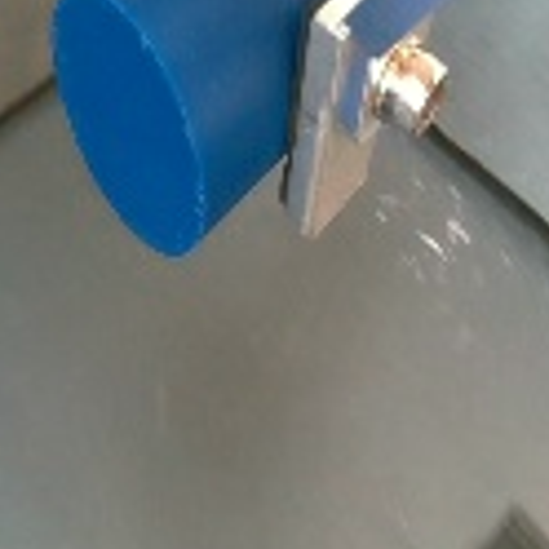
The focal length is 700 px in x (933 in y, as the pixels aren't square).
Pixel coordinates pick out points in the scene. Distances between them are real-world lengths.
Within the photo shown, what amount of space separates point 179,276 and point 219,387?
1.70 inches

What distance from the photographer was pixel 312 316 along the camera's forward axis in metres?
0.306

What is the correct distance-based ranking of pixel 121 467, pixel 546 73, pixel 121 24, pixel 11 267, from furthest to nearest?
pixel 546 73 → pixel 11 267 → pixel 121 467 → pixel 121 24

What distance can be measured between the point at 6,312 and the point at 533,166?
246mm

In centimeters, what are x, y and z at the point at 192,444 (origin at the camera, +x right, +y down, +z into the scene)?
(-3.3, 5.0, 27.3)

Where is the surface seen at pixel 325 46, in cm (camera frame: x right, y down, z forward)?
(0.8, -2.7, 11.1)

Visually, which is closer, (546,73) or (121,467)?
(121,467)

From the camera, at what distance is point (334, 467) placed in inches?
10.98

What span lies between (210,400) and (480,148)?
166mm

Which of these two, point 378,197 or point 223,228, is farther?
point 378,197

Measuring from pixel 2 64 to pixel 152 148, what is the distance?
0.756 feet

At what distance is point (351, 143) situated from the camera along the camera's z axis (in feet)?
0.422

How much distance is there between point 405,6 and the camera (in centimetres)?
11.3

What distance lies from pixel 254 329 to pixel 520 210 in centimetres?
14.3

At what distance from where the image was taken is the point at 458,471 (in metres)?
0.287

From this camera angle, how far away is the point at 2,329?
279 millimetres

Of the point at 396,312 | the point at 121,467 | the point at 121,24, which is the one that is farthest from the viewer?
the point at 396,312

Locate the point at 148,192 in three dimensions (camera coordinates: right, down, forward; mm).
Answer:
(-23, -11, 125)

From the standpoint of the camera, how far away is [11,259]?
29.3 cm

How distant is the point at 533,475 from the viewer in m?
0.292

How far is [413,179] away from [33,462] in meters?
0.204

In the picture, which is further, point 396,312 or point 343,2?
point 396,312

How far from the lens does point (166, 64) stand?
108 mm
